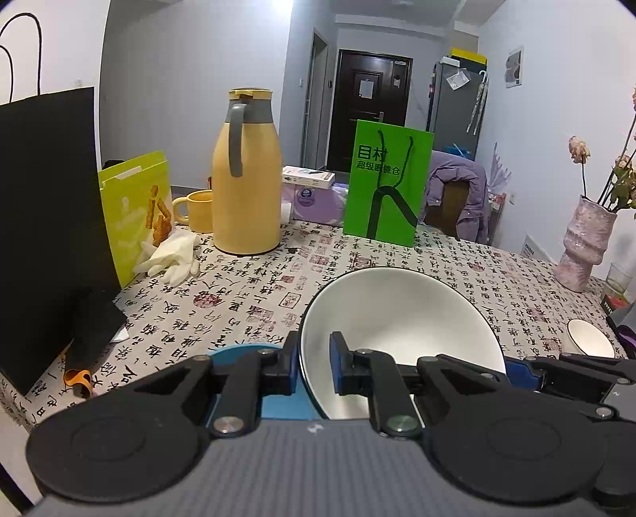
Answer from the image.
[request] If a crop mistakenly cut the yellow mug out of the photo, which half was removed, right or left?
[reply] left
[request] If you stood in front of the camera looking at it, would the yellow mug be on your left?
[reply] no
